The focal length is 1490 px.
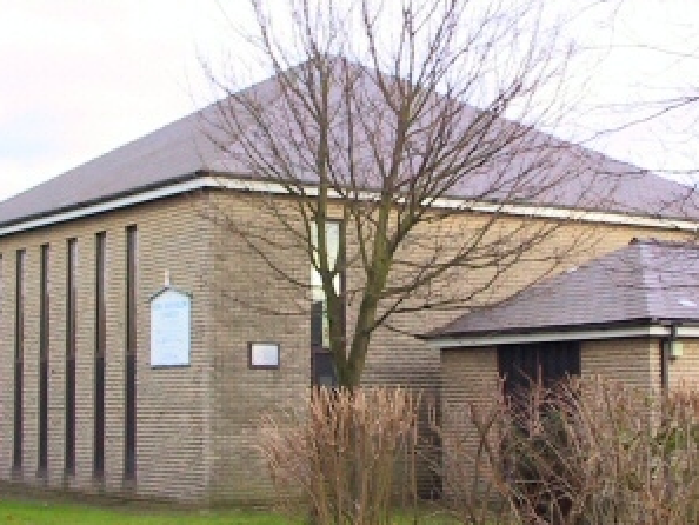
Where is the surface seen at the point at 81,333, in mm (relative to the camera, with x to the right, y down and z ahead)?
(-5125, 1341, 28742)

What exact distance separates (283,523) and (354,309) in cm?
437

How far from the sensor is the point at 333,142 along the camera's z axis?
22133 mm

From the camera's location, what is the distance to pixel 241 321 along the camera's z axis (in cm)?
2464

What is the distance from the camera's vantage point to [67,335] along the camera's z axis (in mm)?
29117

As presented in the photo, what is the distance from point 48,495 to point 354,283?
775 cm

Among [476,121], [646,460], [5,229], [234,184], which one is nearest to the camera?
[646,460]

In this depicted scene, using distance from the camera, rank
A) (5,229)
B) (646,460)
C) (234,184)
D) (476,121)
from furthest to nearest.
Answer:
(5,229), (234,184), (476,121), (646,460)

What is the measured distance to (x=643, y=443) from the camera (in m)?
10.1

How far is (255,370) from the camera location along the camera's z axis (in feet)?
80.9

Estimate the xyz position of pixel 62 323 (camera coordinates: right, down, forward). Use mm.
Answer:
(-5615, 1188, 29425)

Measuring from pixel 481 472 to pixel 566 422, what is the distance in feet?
2.23

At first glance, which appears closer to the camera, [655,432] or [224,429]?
[655,432]

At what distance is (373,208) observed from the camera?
21.8m

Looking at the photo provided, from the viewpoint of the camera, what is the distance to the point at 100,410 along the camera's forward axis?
27822 mm

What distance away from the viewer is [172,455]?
25014 millimetres

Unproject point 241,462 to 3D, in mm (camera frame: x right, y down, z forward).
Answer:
(-1741, 3222, 24269)

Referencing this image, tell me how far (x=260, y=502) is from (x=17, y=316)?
9478 millimetres

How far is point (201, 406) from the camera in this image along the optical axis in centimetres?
2439

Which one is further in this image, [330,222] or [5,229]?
[5,229]

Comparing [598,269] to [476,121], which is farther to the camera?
[598,269]

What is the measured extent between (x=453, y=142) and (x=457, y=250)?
3456 millimetres

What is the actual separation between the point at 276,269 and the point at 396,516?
42.0ft
